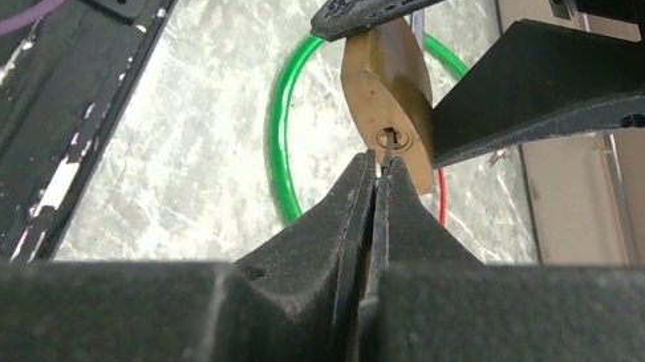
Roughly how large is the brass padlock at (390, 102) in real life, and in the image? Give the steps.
True size ≈ 4.8 cm
Edge pixels: (371, 29), (410, 175)
Size in the image = √((410 - 371)² + (175 - 29)²) = 151 px
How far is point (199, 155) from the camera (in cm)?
41.6
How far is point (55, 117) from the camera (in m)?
0.361
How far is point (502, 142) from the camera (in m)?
0.195
